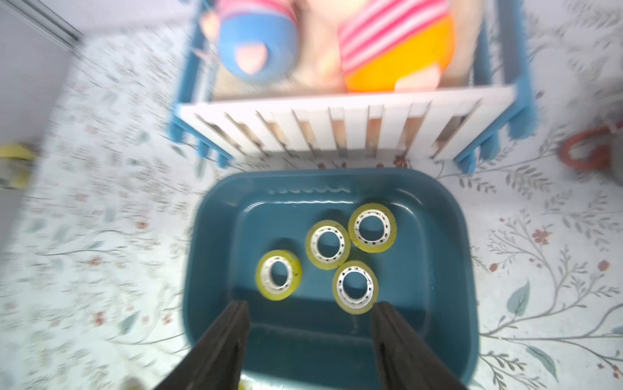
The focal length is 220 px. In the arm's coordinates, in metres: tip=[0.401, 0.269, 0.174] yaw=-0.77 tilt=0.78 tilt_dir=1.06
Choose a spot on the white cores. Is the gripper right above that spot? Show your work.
White cores: at (354, 287)
Where the gripper would land: (342, 283)
Error right in the picture ≈ 0.011 m
Error up in the picture ≈ -0.004 m
Picture right, in the arm's axes = (cos(yaw), sin(yaw)) = (cos(-0.77), sin(-0.77)) = (0.718, -0.696)
Picture up, in the arm's axes = (-sin(yaw), cos(yaw)) = (0.696, 0.718)
Move = error right × picture right + error up × picture up = 0.011 × (0.718, -0.696) + (-0.004) × (0.696, 0.718) = (0.005, -0.011) m
Target = tip + move = (0.401, 0.269) + (0.005, -0.011) = (0.406, 0.258) m
Distance to move = √(0.005² + (-0.011)²) = 0.012 m
Lined up (within 0.02 m)? 0.012 < 0.02, so yes
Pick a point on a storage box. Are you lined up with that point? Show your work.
Storage box: at (208, 269)
Where the gripper would land: (342, 283)
Error right in the picture ≈ -0.138 m
Error up in the picture ≈ 0.011 m
Picture right, in the arm's axes = (cos(yaw), sin(yaw)) = (cos(-0.77), sin(-0.77)) = (0.718, -0.696)
Picture up, in the arm's axes = (-sin(yaw), cos(yaw)) = (0.696, 0.718)
Move = error right × picture right + error up × picture up = -0.138 × (0.718, -0.696) + 0.011 × (0.696, 0.718) = (-0.091, 0.104) m
Target = tip + move = (0.401, 0.269) + (-0.091, 0.104) = (0.310, 0.373) m
Distance to move = √((-0.091)² + 0.104²) = 0.138 m
Lined up (within 0.02 m)? 0.138 ≥ 0.02, so no
